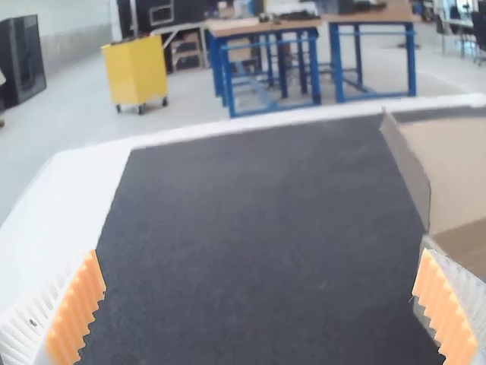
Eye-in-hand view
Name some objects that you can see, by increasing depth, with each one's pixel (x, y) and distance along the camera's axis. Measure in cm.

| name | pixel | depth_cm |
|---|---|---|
| cardboard box | [441, 163] | 39.6 |
| yellow tool cabinet | [137, 73] | 425.5 |
| blue workbench | [352, 77] | 454.6 |
| black cabinet | [21, 64] | 557.9 |
| office chair | [454, 14] | 658.8 |
| cardboard box | [186, 61] | 663.0 |
| office chair | [442, 30] | 696.7 |

